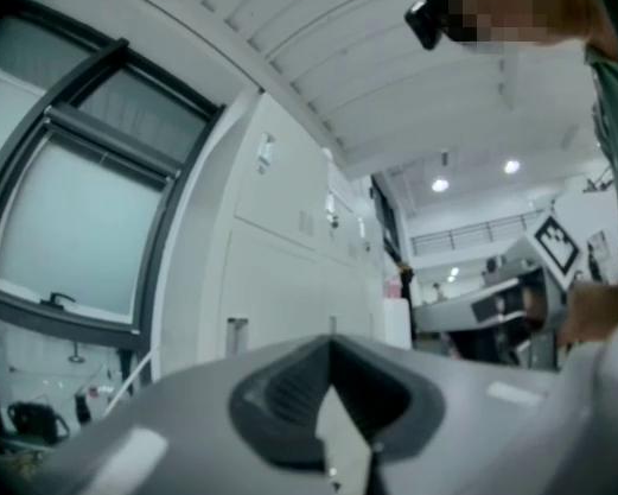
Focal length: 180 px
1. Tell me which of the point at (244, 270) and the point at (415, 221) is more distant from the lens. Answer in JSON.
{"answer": "point at (415, 221)"}
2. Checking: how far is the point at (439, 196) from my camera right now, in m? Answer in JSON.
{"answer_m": 5.61}
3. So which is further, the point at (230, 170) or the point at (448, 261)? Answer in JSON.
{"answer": "point at (448, 261)"}
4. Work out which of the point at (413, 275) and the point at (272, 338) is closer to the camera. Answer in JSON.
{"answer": "point at (272, 338)"}
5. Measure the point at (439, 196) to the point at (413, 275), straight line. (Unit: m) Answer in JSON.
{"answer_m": 5.67}
